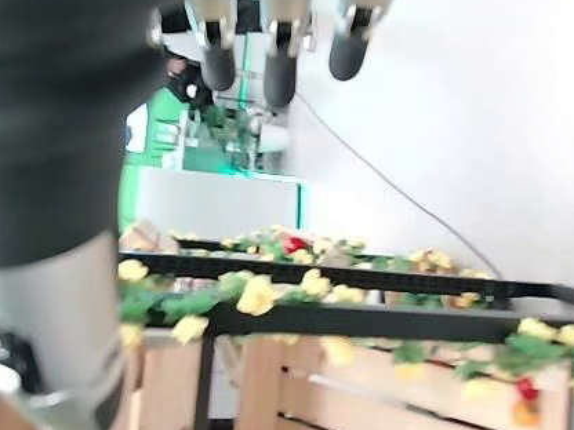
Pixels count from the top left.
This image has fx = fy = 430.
- how far away is the spot at (25, 400) from the camera in this shot
- About 8.3 cm.
- how far away is the spot at (108, 276) from the camera in this shot
- About 7.9 cm.
- how far away is the spot at (37, 212) from the camera in this shot
- About 6.0 cm.
